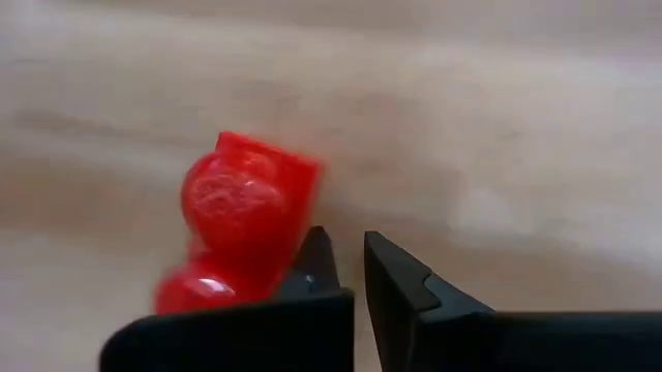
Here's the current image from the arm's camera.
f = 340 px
Operator: The spot at (172, 19) is less than 30 cm from camera, true?
Robot: yep
Operator: Locate a small red block and estimate the distance from the camera (centimeters). It may not be in the frame, in which case answer unknown.
Robot: (243, 218), 8.9 cm
Operator: Of the spot at (27, 274) and the spot at (289, 107), which is a longer way from the camera? Use a full sentence.
Robot: Out of the spot at (27, 274) and the spot at (289, 107), the one further from the camera is the spot at (27, 274).
